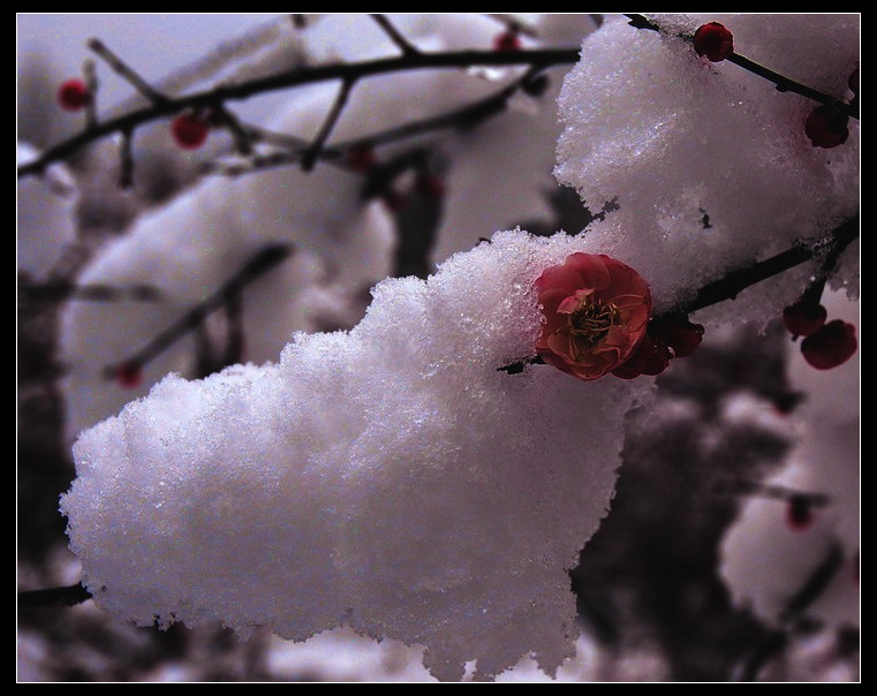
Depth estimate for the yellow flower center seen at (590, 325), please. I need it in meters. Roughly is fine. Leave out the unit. 0.21
